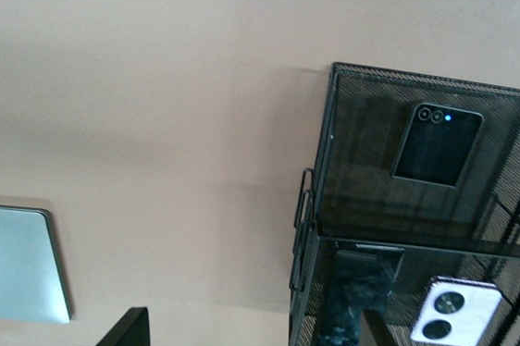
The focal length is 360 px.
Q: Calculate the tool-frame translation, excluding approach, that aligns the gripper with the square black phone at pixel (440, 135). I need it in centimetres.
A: It's 17 centimeters right and 9 centimeters up in the gripper's frame.
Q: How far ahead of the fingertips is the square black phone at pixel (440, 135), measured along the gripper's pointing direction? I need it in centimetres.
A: The square black phone at pixel (440, 135): 21 centimeters.
